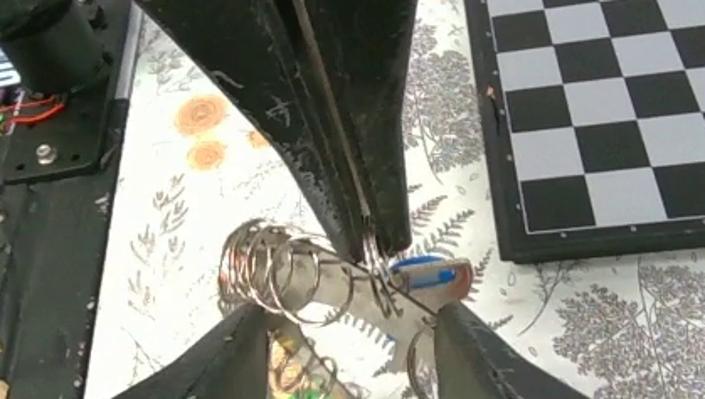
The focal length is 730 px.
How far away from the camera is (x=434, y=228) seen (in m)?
0.420

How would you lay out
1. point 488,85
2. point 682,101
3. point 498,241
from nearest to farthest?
1. point 498,241
2. point 682,101
3. point 488,85

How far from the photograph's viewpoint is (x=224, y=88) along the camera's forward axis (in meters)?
0.119

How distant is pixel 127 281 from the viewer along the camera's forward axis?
43.3 cm

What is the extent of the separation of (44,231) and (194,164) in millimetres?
105

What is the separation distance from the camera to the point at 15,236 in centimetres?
46.7

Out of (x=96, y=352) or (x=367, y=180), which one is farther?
(x=96, y=352)

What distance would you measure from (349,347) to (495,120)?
161mm

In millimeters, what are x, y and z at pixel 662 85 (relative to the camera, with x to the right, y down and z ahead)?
(183, -67, 431)

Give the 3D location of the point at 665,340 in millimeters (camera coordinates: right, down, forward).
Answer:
(154, 70, 355)

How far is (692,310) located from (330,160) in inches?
11.59

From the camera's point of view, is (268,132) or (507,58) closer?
(268,132)

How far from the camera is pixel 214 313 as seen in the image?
0.408 metres

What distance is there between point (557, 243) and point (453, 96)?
0.143 metres

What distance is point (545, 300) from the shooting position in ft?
1.245

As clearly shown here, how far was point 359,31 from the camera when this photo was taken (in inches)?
4.42

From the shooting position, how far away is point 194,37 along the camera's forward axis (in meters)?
0.110
